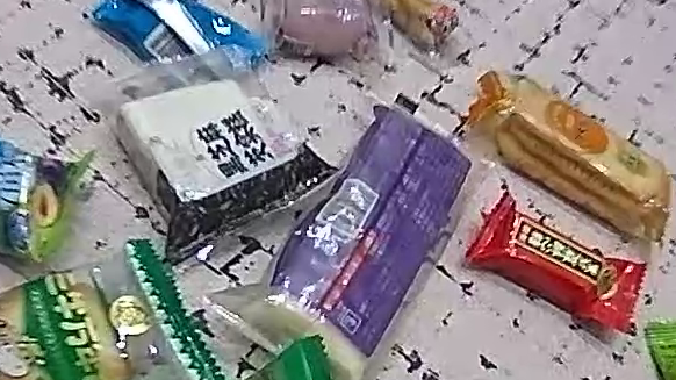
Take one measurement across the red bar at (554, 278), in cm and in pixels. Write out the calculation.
Real size: about 2.8 cm
Edge pixels: (543, 300), (575, 238)
Apparent size = sqrt((575 - 543)^2 + (300 - 238)^2) = 70 px
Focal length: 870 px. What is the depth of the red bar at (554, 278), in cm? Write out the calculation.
Depth = focal length * real size / apparent size = 870 * 2.8 / 70 = 34.8 cm
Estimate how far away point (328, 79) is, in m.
0.378
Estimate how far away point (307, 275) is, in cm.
27.8
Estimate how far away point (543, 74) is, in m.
0.420
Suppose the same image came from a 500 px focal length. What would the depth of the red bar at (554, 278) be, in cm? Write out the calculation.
Depth = focal length * real size / apparent size = 500 * 2.8 / 70 = 20.0 cm
